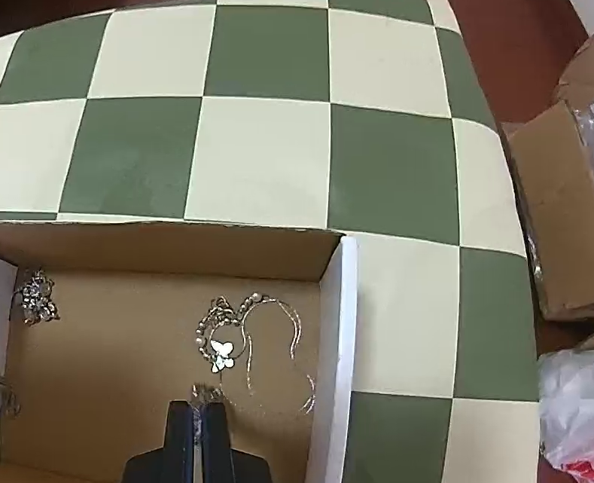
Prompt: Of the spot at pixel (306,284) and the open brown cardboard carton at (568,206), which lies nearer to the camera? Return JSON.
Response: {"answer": "spot at pixel (306,284)"}

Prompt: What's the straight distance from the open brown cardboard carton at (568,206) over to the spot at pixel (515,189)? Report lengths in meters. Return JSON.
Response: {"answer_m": 0.122}

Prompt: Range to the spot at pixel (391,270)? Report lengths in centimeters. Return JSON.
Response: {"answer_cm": 24.3}

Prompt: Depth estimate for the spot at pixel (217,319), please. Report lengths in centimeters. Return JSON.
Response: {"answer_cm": 22.9}

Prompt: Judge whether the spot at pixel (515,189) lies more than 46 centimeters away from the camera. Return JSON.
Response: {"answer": true}

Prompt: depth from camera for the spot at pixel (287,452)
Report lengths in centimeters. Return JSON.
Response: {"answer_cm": 21.2}

